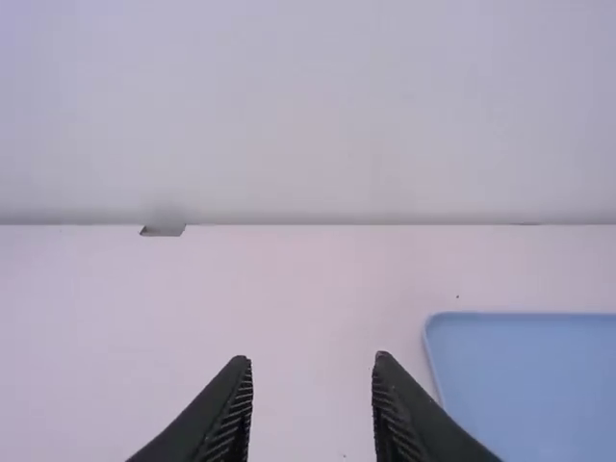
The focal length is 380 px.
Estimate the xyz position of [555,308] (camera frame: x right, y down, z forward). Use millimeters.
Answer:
(287, 85, 436)

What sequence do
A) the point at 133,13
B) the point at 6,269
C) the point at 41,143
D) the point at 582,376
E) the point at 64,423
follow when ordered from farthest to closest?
the point at 41,143 > the point at 6,269 > the point at 133,13 > the point at 582,376 > the point at 64,423

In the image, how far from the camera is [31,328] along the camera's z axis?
0.418 meters

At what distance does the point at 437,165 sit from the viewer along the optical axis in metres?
0.556

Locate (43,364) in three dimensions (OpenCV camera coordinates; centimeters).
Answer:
(-26.9, 13.1, 37.9)

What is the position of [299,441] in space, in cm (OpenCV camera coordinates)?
(-0.8, 17.2, 31.3)

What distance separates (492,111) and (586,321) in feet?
0.945

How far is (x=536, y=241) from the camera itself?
1.801 ft

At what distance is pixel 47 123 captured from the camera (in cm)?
53.4

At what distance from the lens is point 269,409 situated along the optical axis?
1.106 ft

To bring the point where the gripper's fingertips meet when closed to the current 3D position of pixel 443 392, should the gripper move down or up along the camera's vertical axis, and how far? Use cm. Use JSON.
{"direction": "down", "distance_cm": 10.7}

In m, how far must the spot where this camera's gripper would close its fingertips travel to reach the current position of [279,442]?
0.259

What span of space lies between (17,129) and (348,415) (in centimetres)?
59.0

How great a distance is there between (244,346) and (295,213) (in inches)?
10.44

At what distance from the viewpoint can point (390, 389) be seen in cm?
7.5

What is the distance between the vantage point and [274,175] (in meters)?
0.572

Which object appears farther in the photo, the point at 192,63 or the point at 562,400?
the point at 192,63

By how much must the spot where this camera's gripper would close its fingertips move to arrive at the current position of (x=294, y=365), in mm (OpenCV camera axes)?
(-16, 94, 281)

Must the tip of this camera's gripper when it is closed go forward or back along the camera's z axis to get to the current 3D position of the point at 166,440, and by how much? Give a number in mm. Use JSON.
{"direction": "back", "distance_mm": 38}

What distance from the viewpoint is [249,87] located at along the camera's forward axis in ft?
1.645

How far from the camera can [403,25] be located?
17.99 inches

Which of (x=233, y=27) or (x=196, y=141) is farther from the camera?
(x=196, y=141)

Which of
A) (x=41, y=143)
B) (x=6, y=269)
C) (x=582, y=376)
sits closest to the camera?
(x=582, y=376)

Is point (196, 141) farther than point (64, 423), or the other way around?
point (196, 141)

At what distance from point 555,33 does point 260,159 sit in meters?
0.410

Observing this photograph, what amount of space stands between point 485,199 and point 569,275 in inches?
6.31

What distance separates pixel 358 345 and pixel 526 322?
7.45 inches
